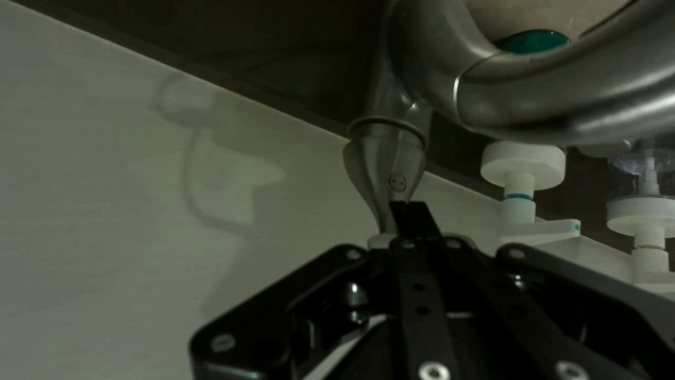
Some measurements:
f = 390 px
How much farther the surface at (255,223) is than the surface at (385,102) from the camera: 0.092m.
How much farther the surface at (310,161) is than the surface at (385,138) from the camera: 0.117m.
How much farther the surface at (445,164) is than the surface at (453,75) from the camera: 0.202m.
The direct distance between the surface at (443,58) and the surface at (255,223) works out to 0.204m.
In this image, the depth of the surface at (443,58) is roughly 0.170m.
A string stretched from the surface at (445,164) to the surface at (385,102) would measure 0.152m.
